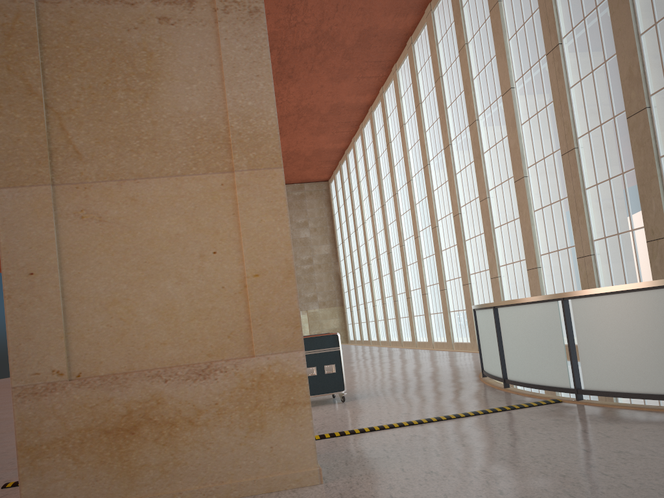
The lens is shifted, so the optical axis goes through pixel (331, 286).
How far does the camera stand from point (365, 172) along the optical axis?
4577cm

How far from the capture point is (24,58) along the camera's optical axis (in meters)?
6.14

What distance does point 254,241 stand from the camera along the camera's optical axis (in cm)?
636

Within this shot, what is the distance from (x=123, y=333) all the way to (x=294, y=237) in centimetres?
5539

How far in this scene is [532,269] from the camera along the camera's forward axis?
2199 cm

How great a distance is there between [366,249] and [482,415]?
39447 mm

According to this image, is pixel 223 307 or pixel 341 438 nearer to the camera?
pixel 223 307

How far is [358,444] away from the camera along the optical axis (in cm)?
801

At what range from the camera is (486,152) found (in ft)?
81.9

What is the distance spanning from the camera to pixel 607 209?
1747 centimetres

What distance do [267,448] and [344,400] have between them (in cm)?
646

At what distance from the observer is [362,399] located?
498 inches

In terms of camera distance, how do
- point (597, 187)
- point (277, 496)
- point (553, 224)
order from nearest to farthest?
1. point (277, 496)
2. point (597, 187)
3. point (553, 224)

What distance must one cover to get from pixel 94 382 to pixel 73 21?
3.94 meters

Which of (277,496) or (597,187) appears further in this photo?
(597,187)

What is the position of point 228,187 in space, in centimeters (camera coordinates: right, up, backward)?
(-115, 111, -640)

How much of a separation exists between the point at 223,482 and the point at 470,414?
4553 millimetres

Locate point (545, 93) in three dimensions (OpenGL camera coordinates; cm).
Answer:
(748, 677, -2008)

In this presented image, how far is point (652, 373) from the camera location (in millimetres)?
7983

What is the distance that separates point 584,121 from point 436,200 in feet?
44.7

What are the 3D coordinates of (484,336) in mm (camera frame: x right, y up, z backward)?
(3422, -1111, -12858)

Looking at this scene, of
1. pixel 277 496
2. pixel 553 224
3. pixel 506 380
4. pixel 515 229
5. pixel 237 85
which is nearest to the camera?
pixel 277 496

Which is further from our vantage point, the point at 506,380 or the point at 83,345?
the point at 506,380
